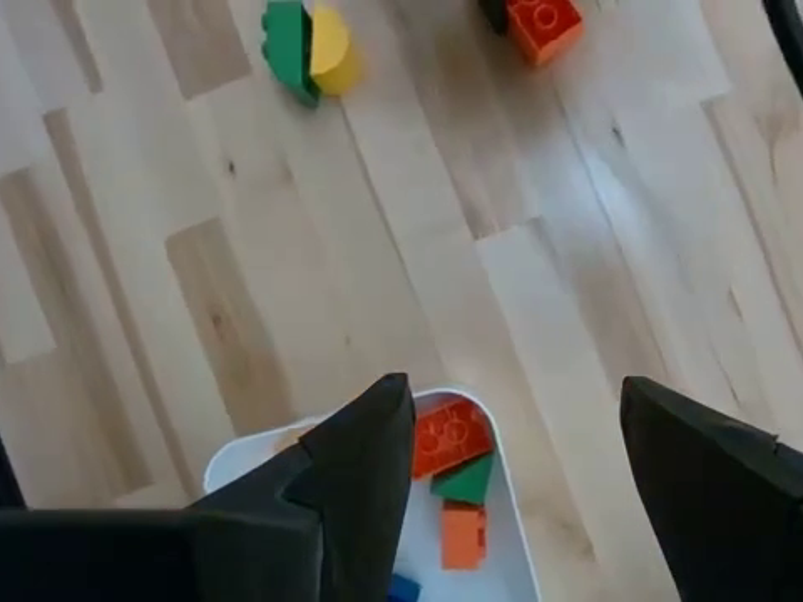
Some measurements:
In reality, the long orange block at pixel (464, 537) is 1 in wide.
